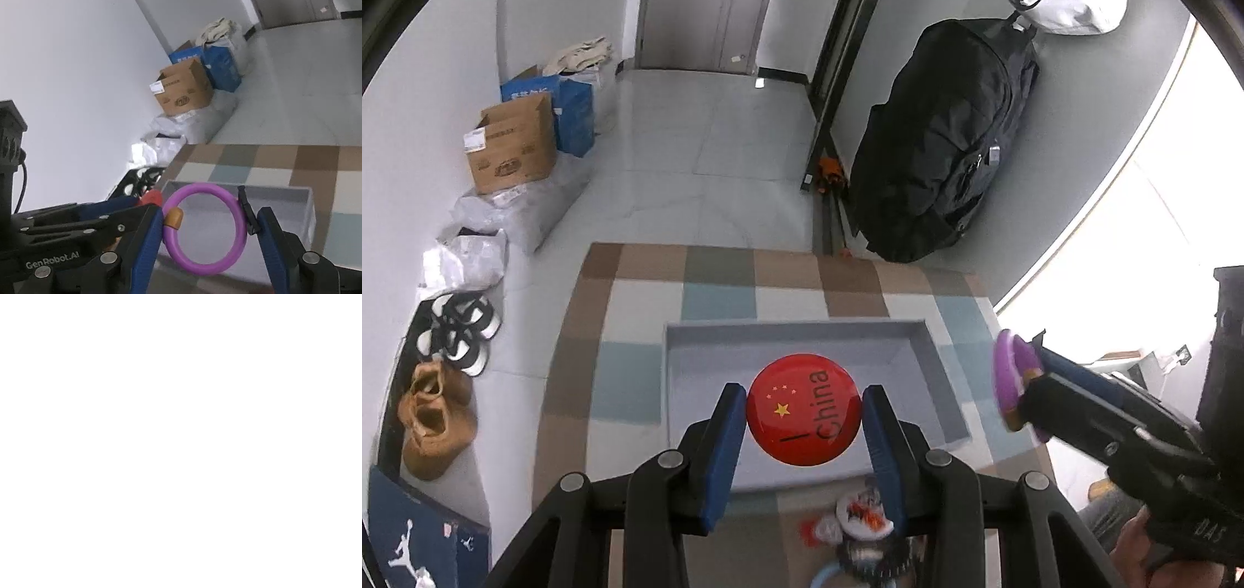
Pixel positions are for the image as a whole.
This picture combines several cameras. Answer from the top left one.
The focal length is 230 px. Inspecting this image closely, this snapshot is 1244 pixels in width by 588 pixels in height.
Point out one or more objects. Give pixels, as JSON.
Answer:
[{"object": "purple ring bracelet", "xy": [205, 230]}]

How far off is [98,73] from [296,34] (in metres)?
1.691

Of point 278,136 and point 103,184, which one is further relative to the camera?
point 103,184

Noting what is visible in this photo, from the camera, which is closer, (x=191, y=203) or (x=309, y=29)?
(x=191, y=203)

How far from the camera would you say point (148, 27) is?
123.0cm

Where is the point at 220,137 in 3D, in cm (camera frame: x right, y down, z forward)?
(19.2, -4.7, 114.1)

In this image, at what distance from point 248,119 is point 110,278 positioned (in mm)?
1147

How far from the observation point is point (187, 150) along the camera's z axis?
0.441 metres

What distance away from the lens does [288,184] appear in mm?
275

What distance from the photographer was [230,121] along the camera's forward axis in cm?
120.7

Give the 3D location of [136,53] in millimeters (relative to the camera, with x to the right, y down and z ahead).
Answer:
(-254, -507, 1193)

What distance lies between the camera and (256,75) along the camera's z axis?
1464 millimetres

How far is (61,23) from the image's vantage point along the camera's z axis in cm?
87.9

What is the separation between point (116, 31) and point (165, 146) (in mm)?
662

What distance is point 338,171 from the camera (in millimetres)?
243

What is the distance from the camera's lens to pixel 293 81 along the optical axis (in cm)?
119.7

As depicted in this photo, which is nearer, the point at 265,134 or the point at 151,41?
the point at 265,134

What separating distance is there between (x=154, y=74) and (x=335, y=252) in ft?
4.139
